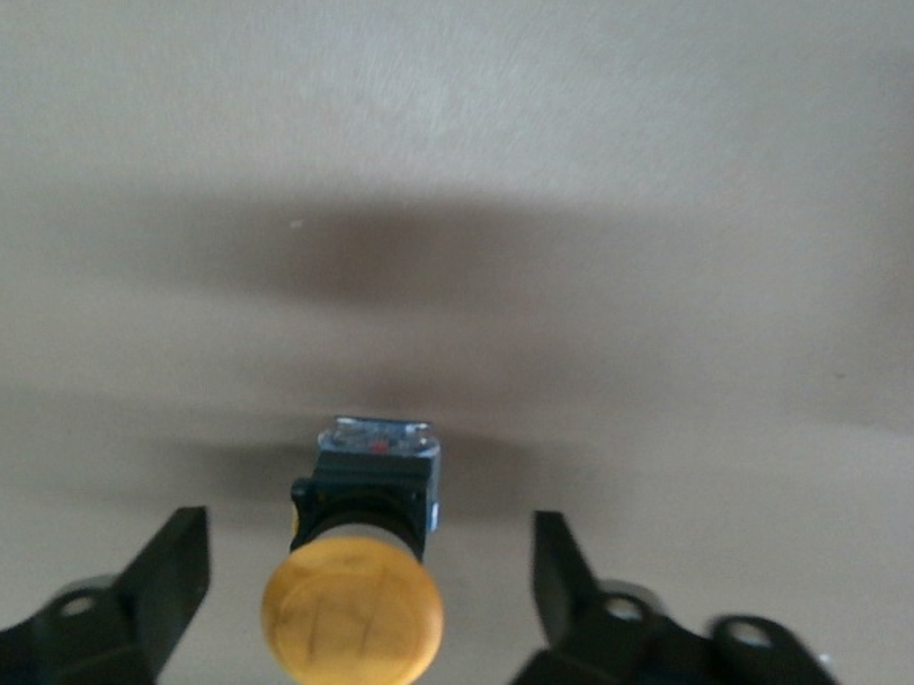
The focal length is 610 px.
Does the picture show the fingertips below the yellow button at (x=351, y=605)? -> no
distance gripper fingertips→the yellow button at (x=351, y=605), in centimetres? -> 4.2 centimetres
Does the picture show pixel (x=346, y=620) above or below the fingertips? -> below
